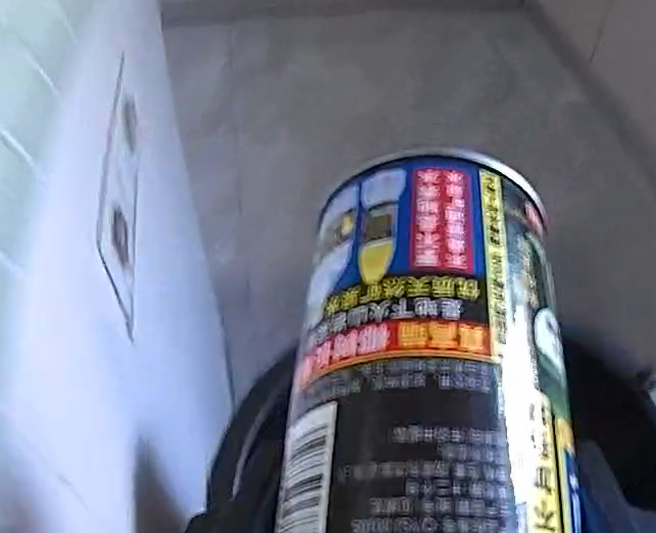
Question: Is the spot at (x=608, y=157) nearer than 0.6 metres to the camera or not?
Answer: no

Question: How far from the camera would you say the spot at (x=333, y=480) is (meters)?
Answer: 0.089 metres

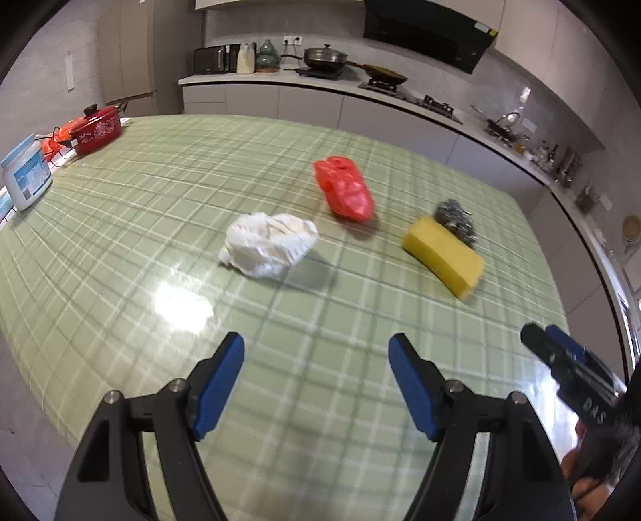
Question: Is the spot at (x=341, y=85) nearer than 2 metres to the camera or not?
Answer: yes

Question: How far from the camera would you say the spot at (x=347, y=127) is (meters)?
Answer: 1.364 metres

